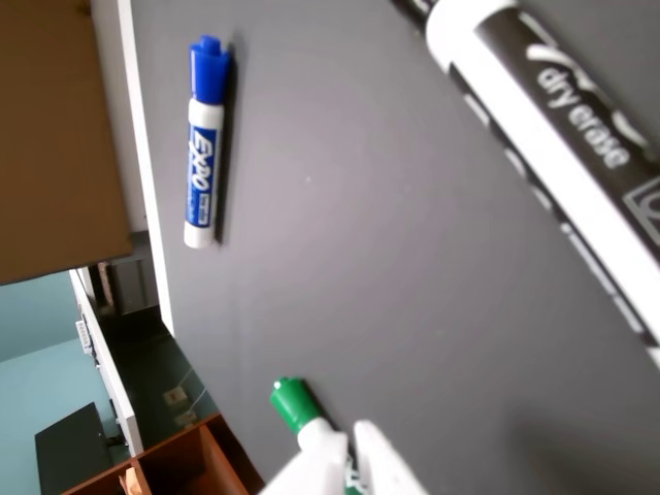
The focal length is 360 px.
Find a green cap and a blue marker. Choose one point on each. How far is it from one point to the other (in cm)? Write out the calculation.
Green cap: pixel (291, 403), depth ≈ 18.1 cm
Blue marker: pixel (203, 155), depth ≈ 19.5 cm
Gap in the image plane ≈ 13.8 cm
Depth gap = 19.5 - 18.1 = 1.4 cm
Total distance = sqrt(gap in the image plane^2 + depth gap^2) = sqrt(13.8^2 + 1.4^2) = 13.9 cm
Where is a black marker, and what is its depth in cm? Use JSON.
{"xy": [578, 155], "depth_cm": 6.1}
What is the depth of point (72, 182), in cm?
52.4
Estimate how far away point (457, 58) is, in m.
0.073
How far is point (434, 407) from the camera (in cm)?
12.3
